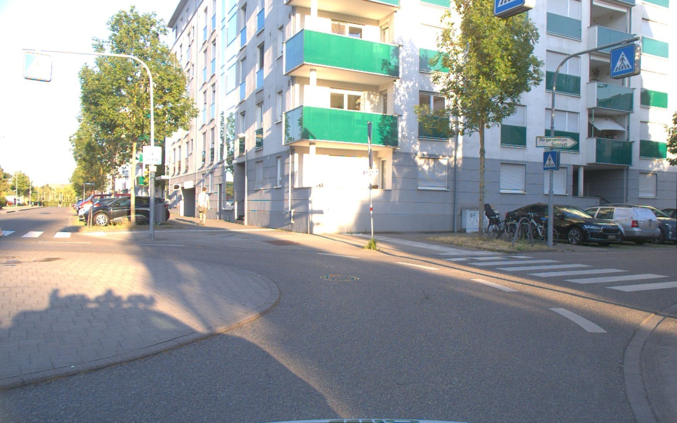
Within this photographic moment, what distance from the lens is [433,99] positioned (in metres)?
25.7

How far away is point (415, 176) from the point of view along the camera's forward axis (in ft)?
82.0

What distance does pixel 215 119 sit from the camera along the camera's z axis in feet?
123

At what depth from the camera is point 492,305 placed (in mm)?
8970

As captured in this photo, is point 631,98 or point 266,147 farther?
point 631,98

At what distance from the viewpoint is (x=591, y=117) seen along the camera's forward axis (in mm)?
32832

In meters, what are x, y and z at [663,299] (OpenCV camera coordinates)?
(5.66, 1.54, 10.08)

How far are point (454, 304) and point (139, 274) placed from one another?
6.30 meters

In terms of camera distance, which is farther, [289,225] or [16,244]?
[289,225]

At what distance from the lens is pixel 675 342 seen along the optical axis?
6869mm

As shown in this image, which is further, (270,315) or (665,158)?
(665,158)

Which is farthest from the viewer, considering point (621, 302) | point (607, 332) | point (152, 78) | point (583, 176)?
point (583, 176)

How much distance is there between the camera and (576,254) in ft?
60.4

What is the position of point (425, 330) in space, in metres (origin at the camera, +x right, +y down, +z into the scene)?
(1.02, 1.47, 7.16)

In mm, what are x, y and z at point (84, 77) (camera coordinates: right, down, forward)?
(-10923, -5219, 23941)

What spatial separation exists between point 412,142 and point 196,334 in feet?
63.9

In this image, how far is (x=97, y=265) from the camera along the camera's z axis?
12.6 meters

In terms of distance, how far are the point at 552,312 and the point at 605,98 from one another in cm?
2541

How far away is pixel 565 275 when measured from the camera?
12.9m

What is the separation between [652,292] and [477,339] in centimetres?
597

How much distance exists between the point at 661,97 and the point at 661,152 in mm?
3105

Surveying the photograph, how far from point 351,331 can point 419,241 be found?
14079mm

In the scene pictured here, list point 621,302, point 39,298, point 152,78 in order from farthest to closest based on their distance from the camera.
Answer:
point 152,78 > point 621,302 > point 39,298
